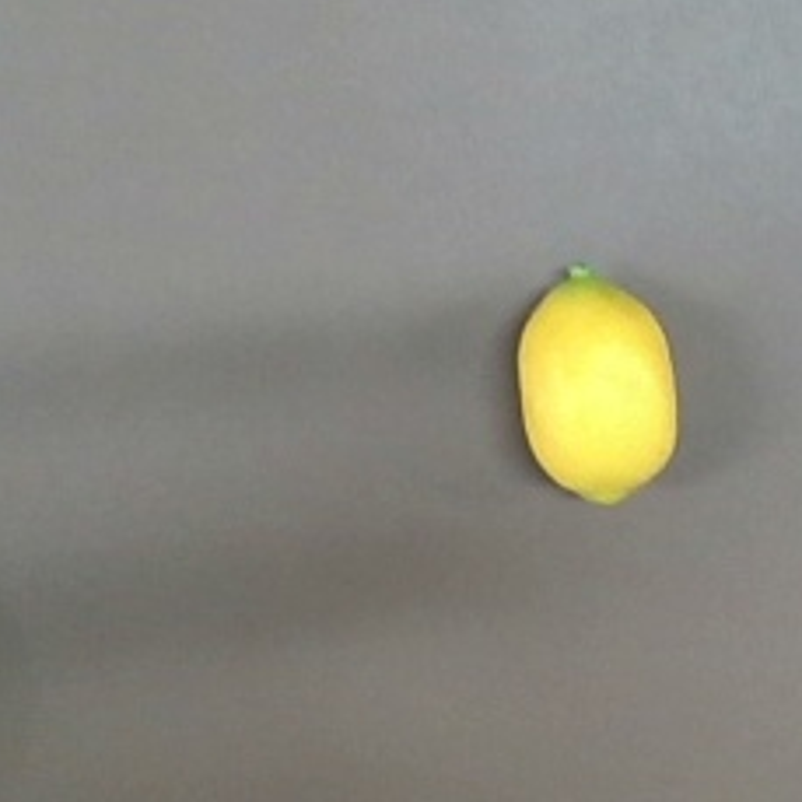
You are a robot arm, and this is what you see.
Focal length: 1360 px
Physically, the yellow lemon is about 92 mm in length.
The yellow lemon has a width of 57 mm.
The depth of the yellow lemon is 502 mm.
